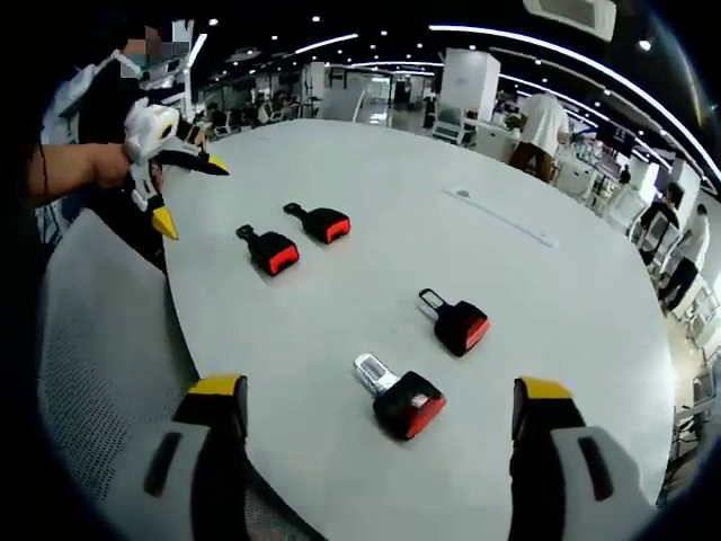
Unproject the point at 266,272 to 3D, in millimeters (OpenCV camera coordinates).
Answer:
(-165, -5, 359)

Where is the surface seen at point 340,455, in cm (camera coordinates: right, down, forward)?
(-2.6, 16.3, 17.0)

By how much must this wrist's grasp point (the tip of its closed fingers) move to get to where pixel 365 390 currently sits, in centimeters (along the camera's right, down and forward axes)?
(-0.7, 5.5, 9.7)

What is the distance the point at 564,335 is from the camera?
0.248 m

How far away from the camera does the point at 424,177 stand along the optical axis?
0.709 meters

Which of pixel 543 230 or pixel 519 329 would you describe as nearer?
pixel 519 329

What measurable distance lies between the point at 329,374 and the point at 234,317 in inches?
6.54

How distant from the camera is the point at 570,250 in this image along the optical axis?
0.407 meters

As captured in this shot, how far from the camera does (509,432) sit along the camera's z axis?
0.170m

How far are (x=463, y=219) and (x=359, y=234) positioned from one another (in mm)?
237

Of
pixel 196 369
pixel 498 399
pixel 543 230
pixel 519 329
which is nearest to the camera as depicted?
pixel 498 399

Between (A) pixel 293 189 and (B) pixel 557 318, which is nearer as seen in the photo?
(B) pixel 557 318

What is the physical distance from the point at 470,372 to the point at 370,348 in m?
0.117

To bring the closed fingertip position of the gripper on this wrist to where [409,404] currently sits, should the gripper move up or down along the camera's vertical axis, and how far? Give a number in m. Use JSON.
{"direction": "down", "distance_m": 0.047}

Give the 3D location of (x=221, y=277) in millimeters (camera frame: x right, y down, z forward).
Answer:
(-259, 4, 361)

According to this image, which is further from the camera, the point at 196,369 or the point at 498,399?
the point at 196,369

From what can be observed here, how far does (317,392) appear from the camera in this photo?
0.220m

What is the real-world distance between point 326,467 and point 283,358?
132mm

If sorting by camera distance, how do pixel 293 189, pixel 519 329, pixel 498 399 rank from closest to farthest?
pixel 498 399
pixel 519 329
pixel 293 189

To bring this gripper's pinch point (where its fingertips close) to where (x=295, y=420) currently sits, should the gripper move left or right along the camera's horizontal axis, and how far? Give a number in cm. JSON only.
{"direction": "left", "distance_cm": 7.6}

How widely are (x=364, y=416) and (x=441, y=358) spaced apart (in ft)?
0.345

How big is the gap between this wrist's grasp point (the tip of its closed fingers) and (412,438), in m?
0.111

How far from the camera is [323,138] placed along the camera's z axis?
123.3cm

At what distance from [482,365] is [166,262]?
2.124 ft

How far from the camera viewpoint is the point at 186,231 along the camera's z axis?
0.513 metres

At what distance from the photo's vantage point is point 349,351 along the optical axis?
0.258m

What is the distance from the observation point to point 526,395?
2.45 inches
